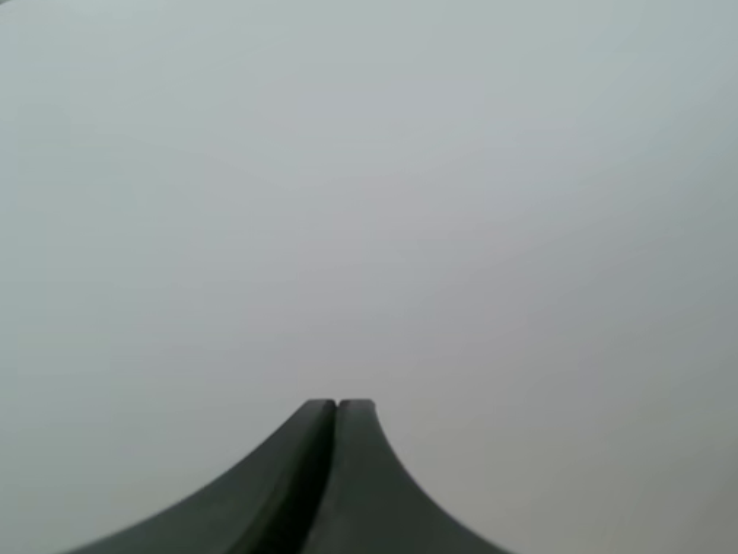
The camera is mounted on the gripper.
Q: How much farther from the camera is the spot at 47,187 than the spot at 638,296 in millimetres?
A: about 98 mm
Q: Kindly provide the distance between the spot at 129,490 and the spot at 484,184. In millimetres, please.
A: about 382 mm
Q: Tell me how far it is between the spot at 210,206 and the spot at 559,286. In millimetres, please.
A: about 291 mm
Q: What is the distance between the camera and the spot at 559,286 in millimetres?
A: about 424 mm
